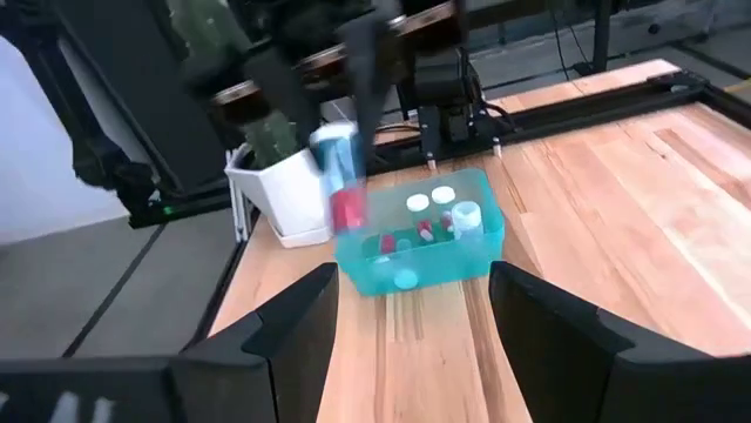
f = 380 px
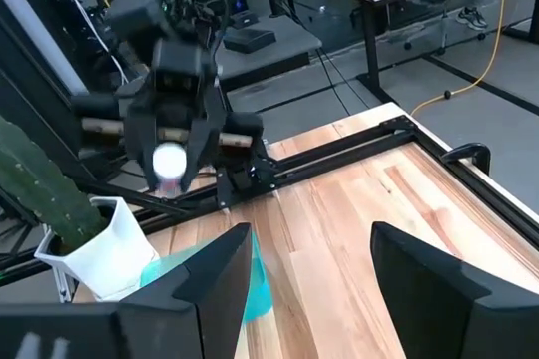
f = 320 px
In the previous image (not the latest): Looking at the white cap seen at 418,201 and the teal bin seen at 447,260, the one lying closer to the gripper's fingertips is the teal bin.
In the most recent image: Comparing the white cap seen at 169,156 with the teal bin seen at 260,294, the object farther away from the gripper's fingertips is the teal bin.
